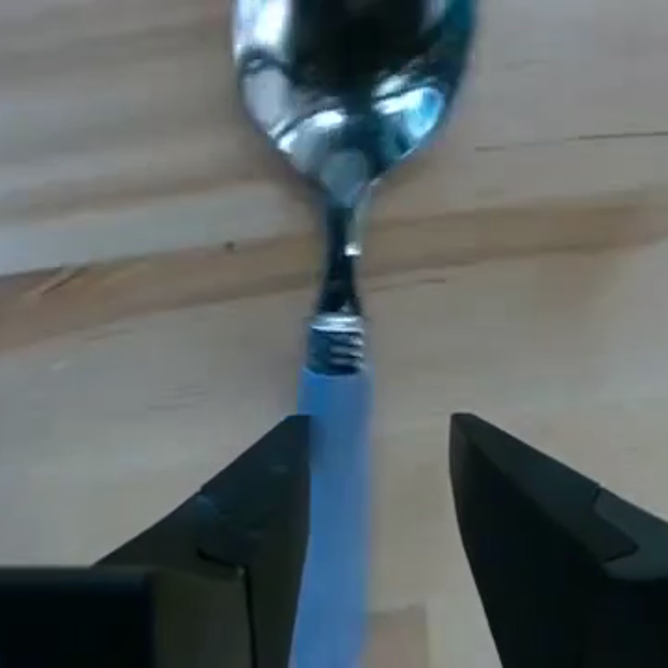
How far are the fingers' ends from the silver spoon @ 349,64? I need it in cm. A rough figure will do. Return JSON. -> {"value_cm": 6}
